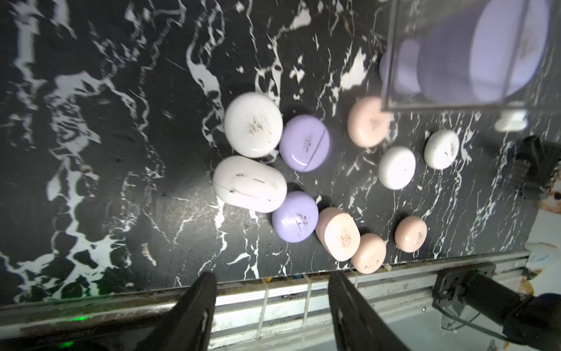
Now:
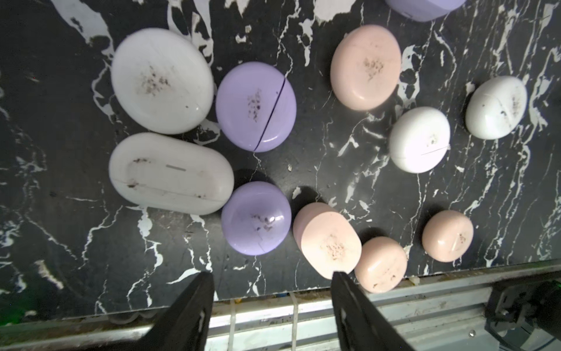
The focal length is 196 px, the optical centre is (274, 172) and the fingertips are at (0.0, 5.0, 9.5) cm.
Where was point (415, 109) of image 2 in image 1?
[394, 147]
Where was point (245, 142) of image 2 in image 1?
[297, 165]
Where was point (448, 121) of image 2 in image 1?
[414, 155]
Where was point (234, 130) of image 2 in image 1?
[291, 157]
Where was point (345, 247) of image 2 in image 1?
[351, 238]
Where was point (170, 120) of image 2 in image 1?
[257, 149]
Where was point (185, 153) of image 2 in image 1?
[264, 171]
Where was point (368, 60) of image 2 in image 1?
[372, 119]
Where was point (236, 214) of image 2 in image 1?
[287, 213]
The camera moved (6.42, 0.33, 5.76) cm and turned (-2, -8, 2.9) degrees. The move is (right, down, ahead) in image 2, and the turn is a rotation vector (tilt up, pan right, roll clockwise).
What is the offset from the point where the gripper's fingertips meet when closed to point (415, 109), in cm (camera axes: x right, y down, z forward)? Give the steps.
In image 1: (394, 147)
Lens distortion: small, but non-square pixels can throw off triangulation
Estimated depth ≈ 15.4 cm
Right of the camera ≈ 11.1 cm
Down from the camera ≈ -4.6 cm
From the fingertips = (right, down, depth) − fingertips = (11.1, -4.6, 15.4) − (0.0, 5.0, 9.5) = (11.1, -9.6, 5.9) cm
If I closed now, would that point be between the fingertips? no
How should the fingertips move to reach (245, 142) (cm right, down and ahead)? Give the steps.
In image 1: (297, 165)
Lens distortion: small
With the camera's turn undone = (297, 165) rotated by (2, 8, -2.9) degrees = (325, 156)
Disparity in x = 325 − 245 = 80 px
Pixels from centre = 325 − 274 = 51 px
Depth = (focal length × move right − pixels from centre × move ahead) / disparity = (196 × 6.42 − 51 × 5.76) / 80 = (1258.32 − 293.76) / 80 = 964.56 / 80 = 12.1 cm
Right of the camera ≈ -1.8 cm
Down from the camera ≈ -1.7 cm
From the fingertips = (right, down, depth) − fingertips = (-1.8, -1.7, 12.1) − (0.0, 5.0, 9.5) = (-1.8, -6.7, 2.6) cm
If I closed now, would that point be between the fingertips? no
